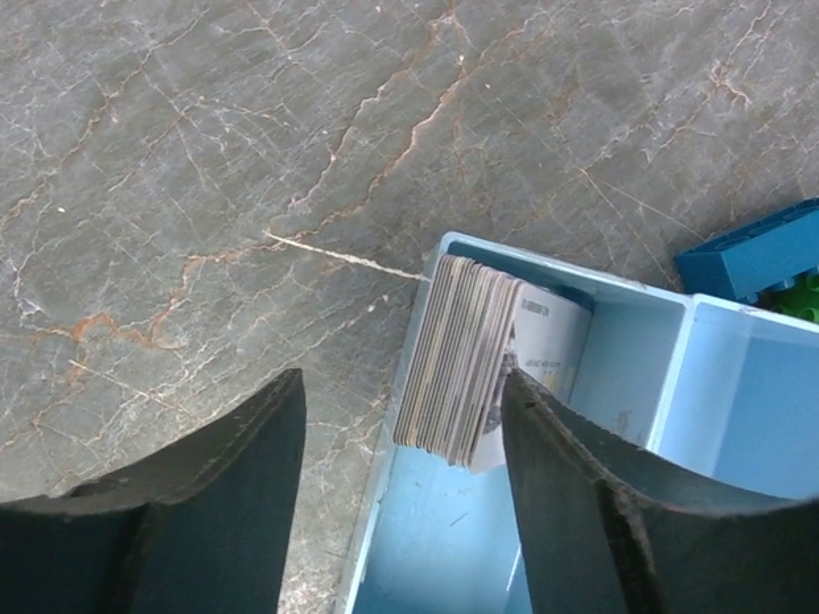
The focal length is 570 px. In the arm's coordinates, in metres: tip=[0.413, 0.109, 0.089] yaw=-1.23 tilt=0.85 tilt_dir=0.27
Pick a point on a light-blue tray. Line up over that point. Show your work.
Light-blue tray: pixel (756, 394)
Where the gripper would land: (399, 373)
Error right in the image: about 0.150 m
Error up in the image: about -0.018 m
Image right, in the arm's axes = (cos(yaw), sin(yaw)) = (cos(-1.23), sin(-1.23)) = (0.334, -0.942)
Image up, in the arm's axes = (-sin(yaw), cos(yaw)) = (0.942, 0.334)
Move = error right * image right + error up * image up = 0.150 * (0.334, -0.942) + (-0.018) * (0.942, 0.334) = (0.033, -0.147) m
Goal = tip + move = (0.413, 0.109) + (0.033, -0.147) = (0.446, -0.038) m
Length of the move = sqrt(0.033^2 + (-0.147)^2) = 0.151 m
Lined up before moving (within 0.02 m)? 0.151 >= 0.02, so no
